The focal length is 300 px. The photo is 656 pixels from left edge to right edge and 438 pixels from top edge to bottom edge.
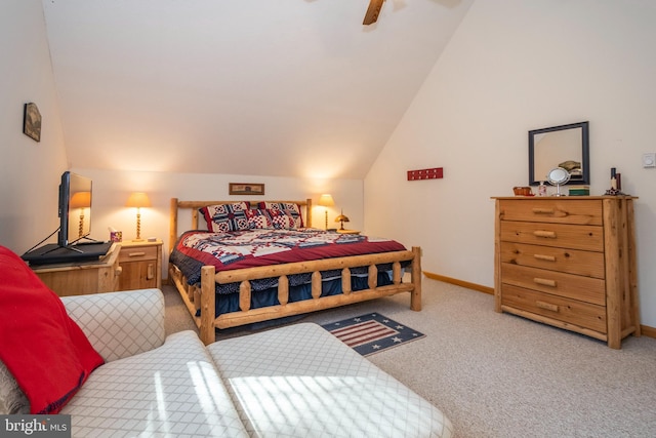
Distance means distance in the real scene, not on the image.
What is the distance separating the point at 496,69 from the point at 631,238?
2.00 meters

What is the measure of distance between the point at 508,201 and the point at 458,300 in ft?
3.57

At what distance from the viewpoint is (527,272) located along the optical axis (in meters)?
2.53

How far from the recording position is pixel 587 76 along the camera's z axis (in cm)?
254

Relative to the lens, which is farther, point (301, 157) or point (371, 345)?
point (301, 157)

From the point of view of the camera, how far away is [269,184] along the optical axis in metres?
4.43

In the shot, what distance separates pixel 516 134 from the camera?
3.06 m

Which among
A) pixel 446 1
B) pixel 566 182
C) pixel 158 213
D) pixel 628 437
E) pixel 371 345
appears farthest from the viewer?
pixel 158 213

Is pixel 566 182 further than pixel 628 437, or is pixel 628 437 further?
pixel 566 182

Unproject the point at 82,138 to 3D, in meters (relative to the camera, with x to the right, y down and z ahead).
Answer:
(-2.50, -0.81, 3.10)

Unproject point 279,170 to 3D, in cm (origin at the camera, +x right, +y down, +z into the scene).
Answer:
(-70, -69, 438)

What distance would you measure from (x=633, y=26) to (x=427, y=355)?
2886 mm

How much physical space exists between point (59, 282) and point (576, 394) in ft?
9.01

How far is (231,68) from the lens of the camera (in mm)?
2951

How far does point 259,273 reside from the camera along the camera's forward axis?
2.12m

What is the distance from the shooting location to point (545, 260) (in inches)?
94.8

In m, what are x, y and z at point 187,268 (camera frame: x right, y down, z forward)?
(-1.16, 0.41, 2.52)

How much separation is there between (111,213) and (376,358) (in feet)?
10.8

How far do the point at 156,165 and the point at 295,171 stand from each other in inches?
70.7

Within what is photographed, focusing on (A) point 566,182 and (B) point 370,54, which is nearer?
(A) point 566,182

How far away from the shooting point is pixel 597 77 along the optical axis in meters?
2.49

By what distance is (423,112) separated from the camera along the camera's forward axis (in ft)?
13.0

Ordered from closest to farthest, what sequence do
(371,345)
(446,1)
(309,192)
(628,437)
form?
(628,437) → (371,345) → (446,1) → (309,192)
